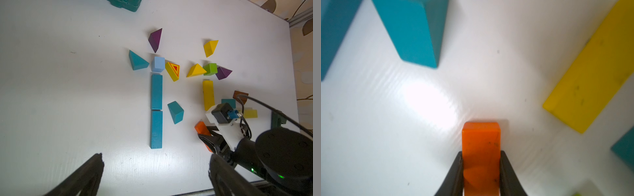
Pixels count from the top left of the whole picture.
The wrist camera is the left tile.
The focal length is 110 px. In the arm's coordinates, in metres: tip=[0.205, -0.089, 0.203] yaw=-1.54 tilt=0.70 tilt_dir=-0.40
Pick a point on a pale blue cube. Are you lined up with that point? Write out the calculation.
Pale blue cube: pixel (158, 64)
Where the gripper would land if it went straight down: (130, 131)
Error right in the picture: about 0.062 m
Error up in the picture: about 0.160 m
Picture right, in the arm's axes = (cos(yaw), sin(yaw)) = (cos(-1.54), sin(-1.54)) = (0.031, -1.000)
Picture up, in the arm's axes = (-sin(yaw), cos(yaw)) = (1.000, 0.031)
Move = error right * picture right + error up * picture up = 0.062 * (0.031, -1.000) + 0.160 * (1.000, 0.031) = (0.162, -0.057) m
Target = tip + move = (0.205, -0.089) + (0.162, -0.057) = (0.367, -0.146) m
Length of the move = sqrt(0.162^2 + (-0.057)^2) = 0.172 m
Lined up (within 0.02 m)? 0.172 >= 0.02, so no
